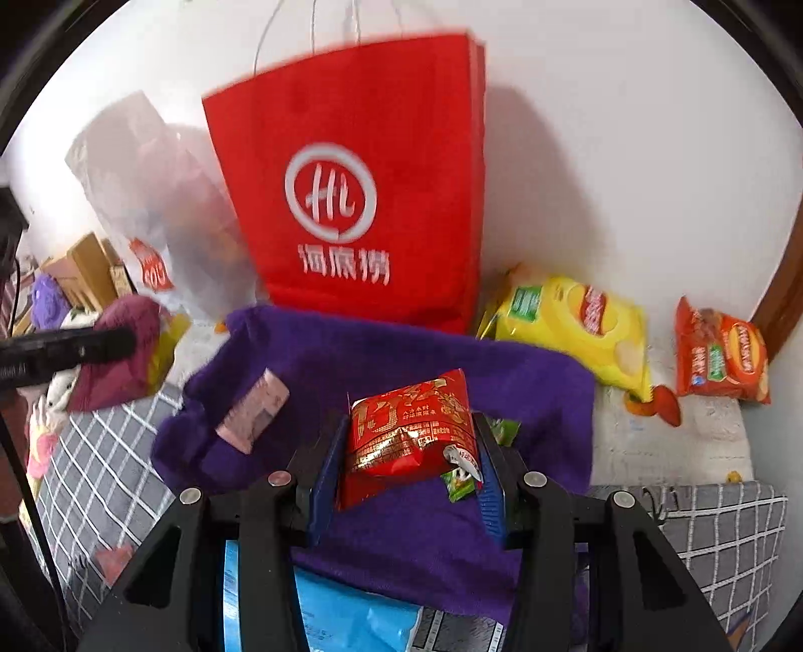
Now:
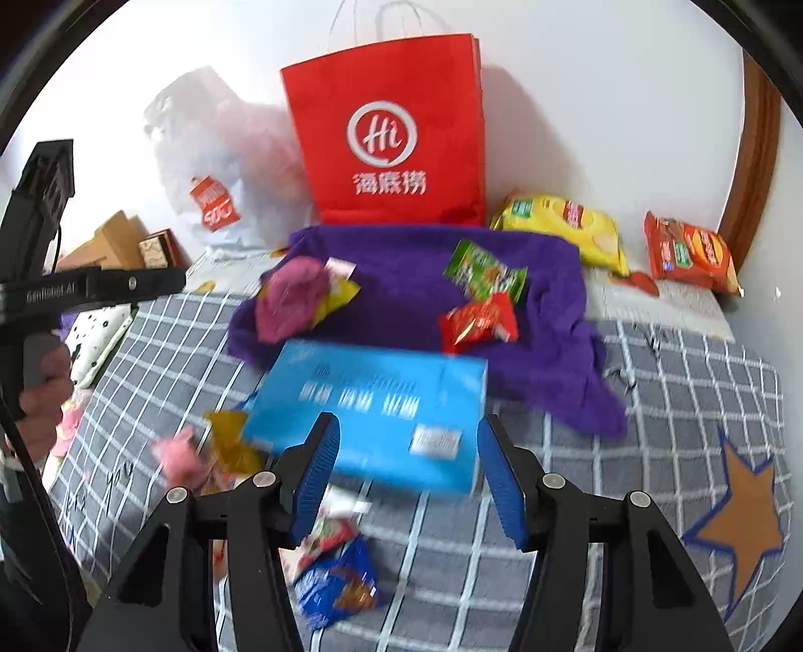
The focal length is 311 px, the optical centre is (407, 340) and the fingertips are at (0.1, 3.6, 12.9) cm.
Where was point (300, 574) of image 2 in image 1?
out of view
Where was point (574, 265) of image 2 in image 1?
[585, 405]
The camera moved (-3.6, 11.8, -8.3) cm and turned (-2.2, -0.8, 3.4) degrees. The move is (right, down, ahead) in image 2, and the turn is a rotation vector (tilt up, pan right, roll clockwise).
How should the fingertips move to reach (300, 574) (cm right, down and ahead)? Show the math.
In image 1: out of view, so can't triangulate
Depth ≈ 14.9 cm
Right of the camera ≈ -6.9 cm
Down from the camera ≈ 15.2 cm
From the fingertips = (right, down, depth) − fingertips = (-6.9, 15.2, 14.9) − (0.1, 3.6, 12.9) = (-7.0, 11.6, 2.0) cm
Is that point where the fingertips would close? no
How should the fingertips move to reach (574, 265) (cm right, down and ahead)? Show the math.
In image 1: (585, 405)
Lens distortion: too large to triangulate
Depth ≈ 28.6 cm
Right of the camera ≈ 17.5 cm
Down from the camera ≈ -7.9 cm
From the fingertips = (right, down, depth) − fingertips = (17.5, -7.9, 28.6) − (0.1, 3.6, 12.9) = (17.4, -11.5, 15.7) cm
Is that point where the fingertips would close? no
